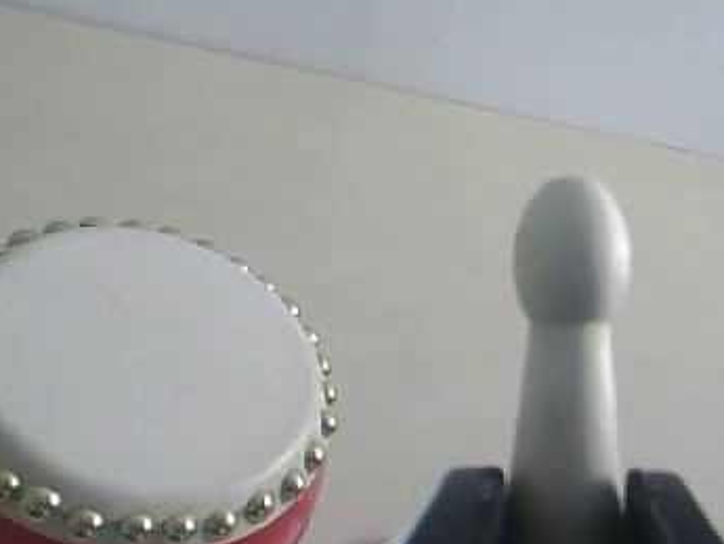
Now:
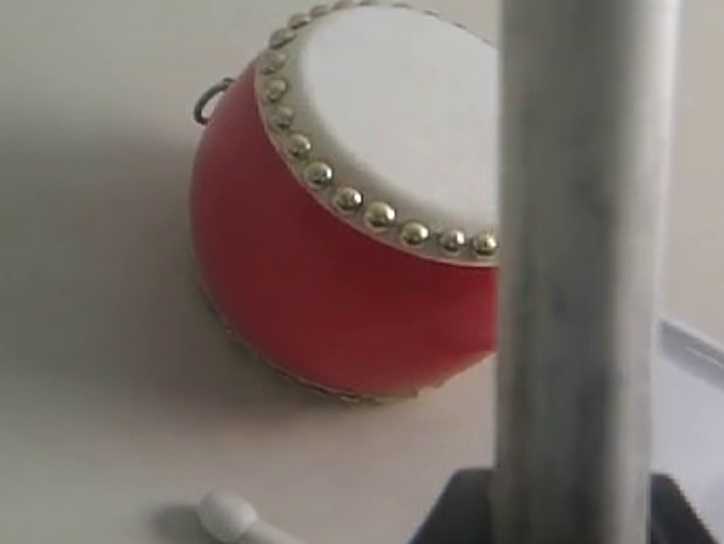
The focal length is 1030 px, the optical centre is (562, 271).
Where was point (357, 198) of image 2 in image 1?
[14, 482]
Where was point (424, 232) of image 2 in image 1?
[98, 519]
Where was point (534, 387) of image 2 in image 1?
moved
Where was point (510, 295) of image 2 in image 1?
moved
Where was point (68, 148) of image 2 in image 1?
out of view
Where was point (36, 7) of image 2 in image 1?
out of view
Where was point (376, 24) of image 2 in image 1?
[88, 252]
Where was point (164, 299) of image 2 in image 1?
out of view
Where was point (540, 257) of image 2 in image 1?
moved
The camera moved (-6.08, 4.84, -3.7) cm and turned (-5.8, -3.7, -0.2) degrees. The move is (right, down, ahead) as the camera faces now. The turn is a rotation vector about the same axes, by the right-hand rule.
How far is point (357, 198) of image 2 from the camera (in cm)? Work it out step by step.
Same point in image 1: (14, 482)
Lens distortion: small
Corrected for the turn = (14, 482) rotated by (5.8, 3.7, 0.2) degrees = (104, 369)
Parallax in x = 104 − 357 = -253 px
Pixels from centre = 104 − 562 = -458 px
Depth = (focal length × move right − pixels from centre × move ahead) / parallax = (1030 × (-6.08) − (-458) × (-3.7)) / (-253) = (-6262.4 − 1694.6) / (-253) = -7957 / (-253) = 31.5 cm
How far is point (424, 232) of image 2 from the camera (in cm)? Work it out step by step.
Same point in image 1: (98, 519)
Lens distortion: small
Corrected for the turn = (98, 519) rotated by (5.8, 3.7, 0.2) degrees = (183, 405)
Parallax in x = 183 − 424 = -241 px
Pixels from centre = 183 − 562 = -379 px
Depth = (focal length × move right − pixels from centre × move ahead) / parallax = (1030 × (-6.08) − (-379) × (-3.7)) / (-241) = (-6262.4 − 1402.3) / (-241) = -7664.7 / (-241) = 31.8 cm
